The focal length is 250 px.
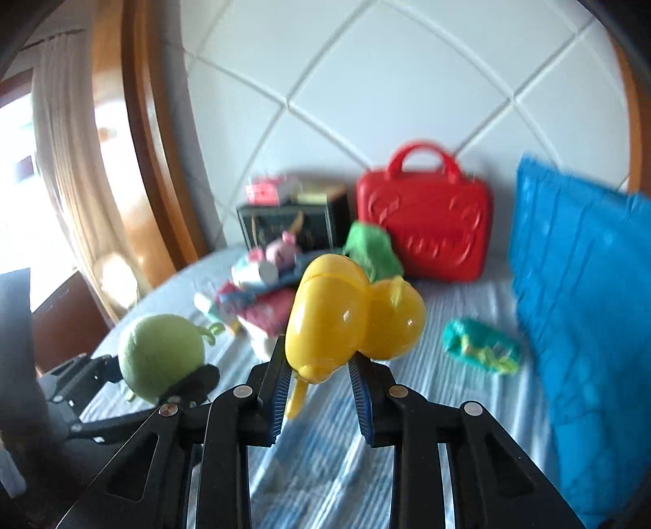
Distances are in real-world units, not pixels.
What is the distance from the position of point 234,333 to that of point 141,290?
1187 millimetres

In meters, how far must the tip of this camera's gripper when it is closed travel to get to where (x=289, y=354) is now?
0.035

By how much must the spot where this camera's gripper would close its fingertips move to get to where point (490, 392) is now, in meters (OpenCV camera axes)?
(0.255, 0.137, 0.157)

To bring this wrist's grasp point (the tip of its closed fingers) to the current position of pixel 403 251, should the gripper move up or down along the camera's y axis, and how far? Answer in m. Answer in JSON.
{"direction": "up", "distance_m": 0.092}

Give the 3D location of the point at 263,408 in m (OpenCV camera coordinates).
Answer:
(-0.019, 0.042, 0.071)

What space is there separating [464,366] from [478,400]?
0.067m

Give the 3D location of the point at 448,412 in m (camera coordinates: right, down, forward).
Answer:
(0.041, 0.043, 0.064)

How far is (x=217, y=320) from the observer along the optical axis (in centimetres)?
46.1

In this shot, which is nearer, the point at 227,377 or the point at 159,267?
the point at 227,377

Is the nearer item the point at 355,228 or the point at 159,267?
the point at 355,228

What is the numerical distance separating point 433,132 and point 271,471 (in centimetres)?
72.9

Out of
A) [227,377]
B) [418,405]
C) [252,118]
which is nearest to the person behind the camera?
[418,405]

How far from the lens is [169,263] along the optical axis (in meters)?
0.872

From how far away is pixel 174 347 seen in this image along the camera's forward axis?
0.128 meters

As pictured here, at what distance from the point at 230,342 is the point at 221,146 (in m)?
0.617

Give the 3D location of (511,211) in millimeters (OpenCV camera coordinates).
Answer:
(506, -175, 508)

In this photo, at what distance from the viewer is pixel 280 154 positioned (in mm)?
657

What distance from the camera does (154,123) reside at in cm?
58.8

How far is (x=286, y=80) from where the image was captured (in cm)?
51.8

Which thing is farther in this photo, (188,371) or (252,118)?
(252,118)

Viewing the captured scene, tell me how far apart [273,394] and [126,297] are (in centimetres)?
152.9

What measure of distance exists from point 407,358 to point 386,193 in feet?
1.010

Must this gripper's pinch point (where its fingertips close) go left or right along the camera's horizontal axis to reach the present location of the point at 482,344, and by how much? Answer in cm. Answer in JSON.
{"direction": "right", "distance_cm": 24.9}

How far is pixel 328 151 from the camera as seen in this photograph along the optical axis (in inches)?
23.94

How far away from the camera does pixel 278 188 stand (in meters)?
0.551

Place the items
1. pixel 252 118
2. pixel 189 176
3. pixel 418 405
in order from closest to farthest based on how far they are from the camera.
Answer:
pixel 418 405, pixel 252 118, pixel 189 176

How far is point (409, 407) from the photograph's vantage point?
0.066 metres
